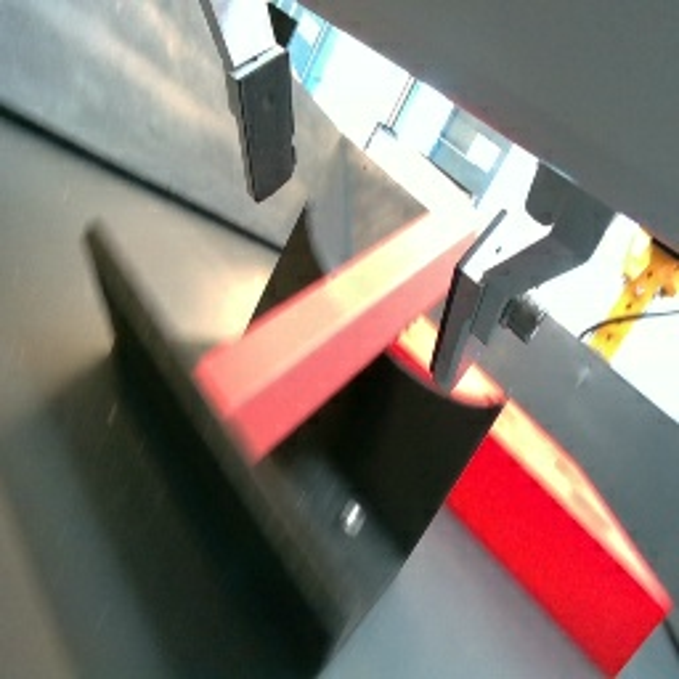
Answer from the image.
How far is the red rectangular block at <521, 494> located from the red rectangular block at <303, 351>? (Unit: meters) 0.192
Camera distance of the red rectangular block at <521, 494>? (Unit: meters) 0.259
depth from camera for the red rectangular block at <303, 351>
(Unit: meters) 0.136
